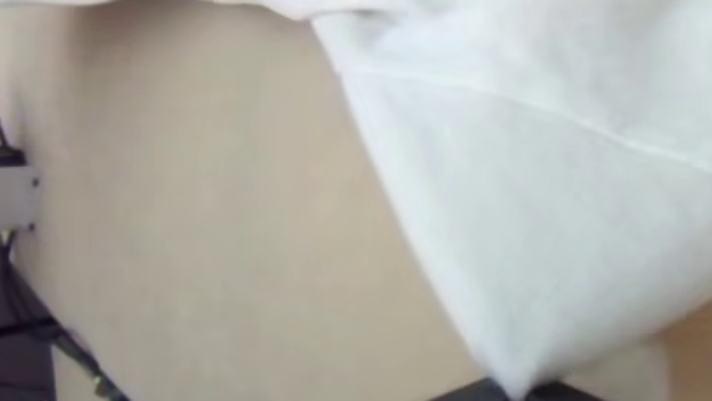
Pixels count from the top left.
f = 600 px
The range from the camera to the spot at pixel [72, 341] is 442 millimeters.
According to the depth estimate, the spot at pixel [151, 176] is 356 millimeters from the camera.
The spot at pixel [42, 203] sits 466 millimeters from the camera.
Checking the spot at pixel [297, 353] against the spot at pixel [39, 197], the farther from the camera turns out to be the spot at pixel [39, 197].
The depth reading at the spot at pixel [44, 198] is 464 millimeters.
